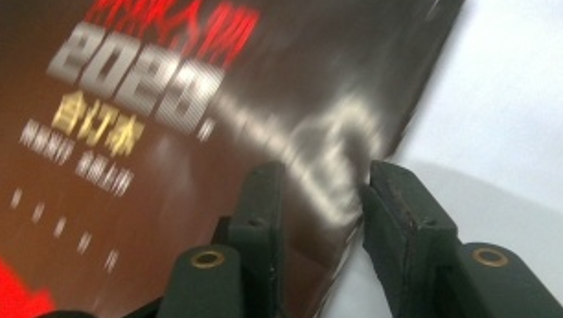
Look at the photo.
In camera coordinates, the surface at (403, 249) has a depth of 3 inches.
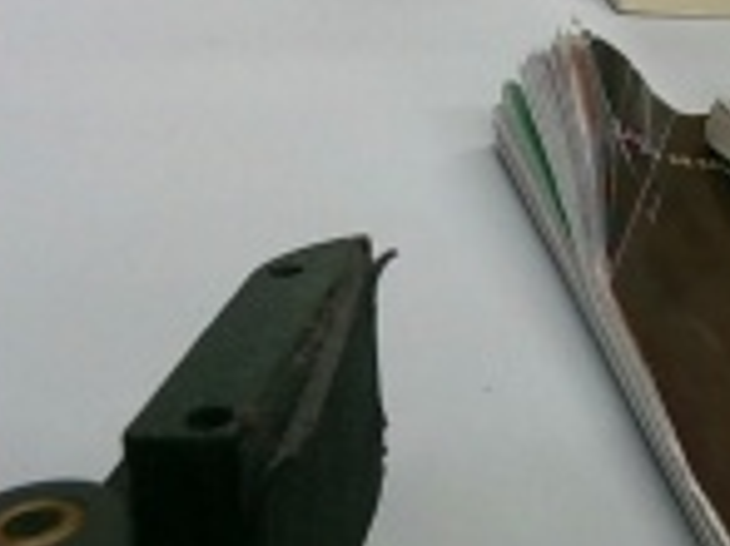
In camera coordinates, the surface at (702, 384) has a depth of 7 inches.
